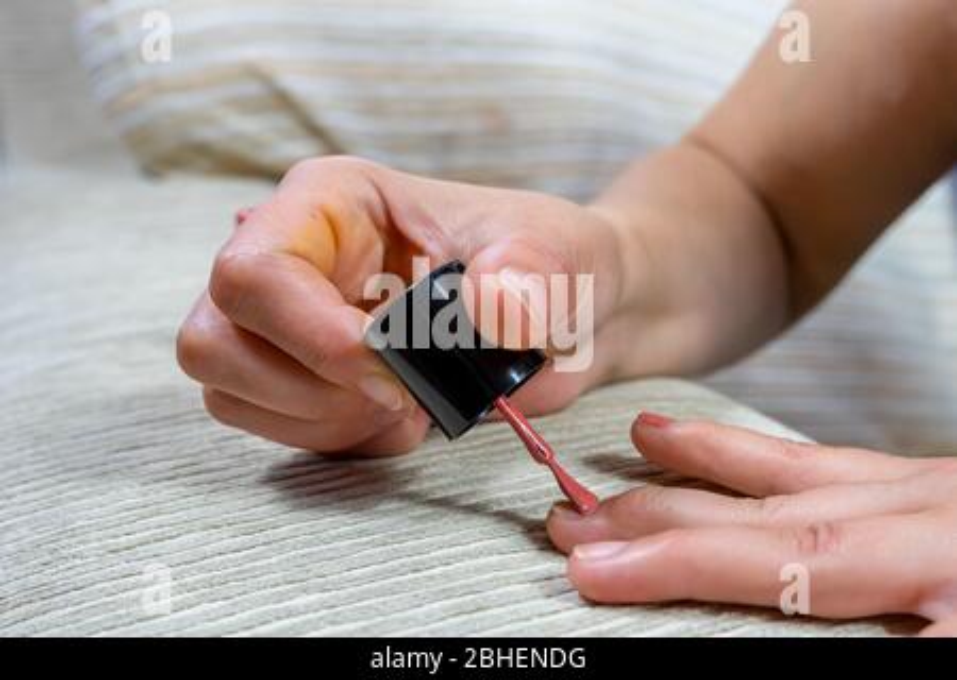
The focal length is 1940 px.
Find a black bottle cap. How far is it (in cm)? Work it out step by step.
Position in the image: (447, 353)
Endpoints: (398, 298), (492, 406)
Size in the image = √((492 - 398)² + (406 - 298)²) = 143 px
True size ≈ 2.5 cm
Distance = focal length · true size / size in the image = 1940 · 2.5 / 143 = 33.9 cm
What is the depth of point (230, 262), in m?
0.349
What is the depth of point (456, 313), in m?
0.338
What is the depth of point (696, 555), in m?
0.319
